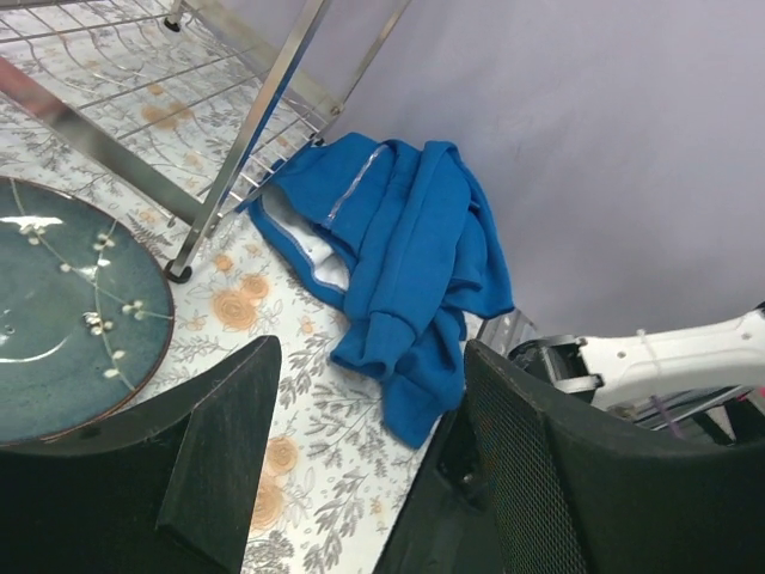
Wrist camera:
<question>Which way, left or right, should the robot turn its wrist to bring the teal plate seen at (86, 299) to the middle of the picture? Answer in JSON.</question>
<answer>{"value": "left"}</answer>
<question>To get the teal plate seen at (86, 299) out of the picture by the shortest sideways route, do I slide it left or right? Answer in JSON.</question>
<answer>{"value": "left"}</answer>
